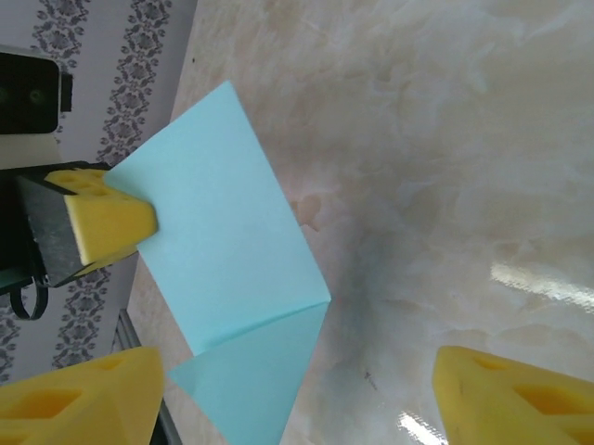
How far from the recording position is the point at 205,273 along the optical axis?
0.567 ft

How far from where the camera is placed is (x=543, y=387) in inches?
2.73

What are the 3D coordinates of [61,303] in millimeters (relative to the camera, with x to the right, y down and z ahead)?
(-453, 148, 694)

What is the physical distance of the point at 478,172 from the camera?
171 millimetres

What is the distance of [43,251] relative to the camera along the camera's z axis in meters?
0.174

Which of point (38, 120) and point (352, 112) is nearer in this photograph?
point (38, 120)

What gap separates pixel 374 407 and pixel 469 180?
12.9 centimetres

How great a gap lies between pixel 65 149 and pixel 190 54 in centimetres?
28.7

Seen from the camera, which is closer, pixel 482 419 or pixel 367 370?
pixel 482 419

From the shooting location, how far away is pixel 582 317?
12.9 cm

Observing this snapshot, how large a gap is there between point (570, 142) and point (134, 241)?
19.1cm

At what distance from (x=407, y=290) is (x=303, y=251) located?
71mm

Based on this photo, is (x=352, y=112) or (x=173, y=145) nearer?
(x=173, y=145)

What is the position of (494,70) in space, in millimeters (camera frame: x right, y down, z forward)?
(94, -75, 173)

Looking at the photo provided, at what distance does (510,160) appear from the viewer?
160 mm

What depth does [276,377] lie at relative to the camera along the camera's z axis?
167mm

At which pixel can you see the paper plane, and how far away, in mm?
(224,260), 168 mm

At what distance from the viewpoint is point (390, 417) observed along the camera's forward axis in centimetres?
18.7
